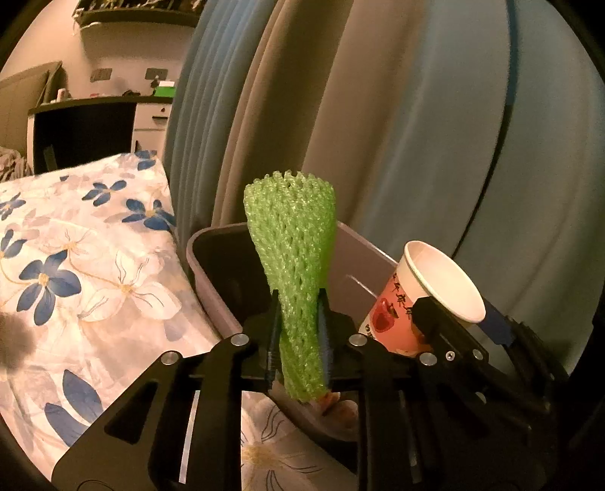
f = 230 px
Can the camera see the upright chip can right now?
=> No.
The point at x=284, y=399 is how far from the camera?
=> 11.4 cm.
Could you estimate how far the point at x=371, y=332 is from the camera?
=> 14.8 cm.
How much distance separates the camera from the paper cup?
=> 11.7 cm.
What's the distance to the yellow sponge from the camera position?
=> No yellow sponge in view, so I can't say.
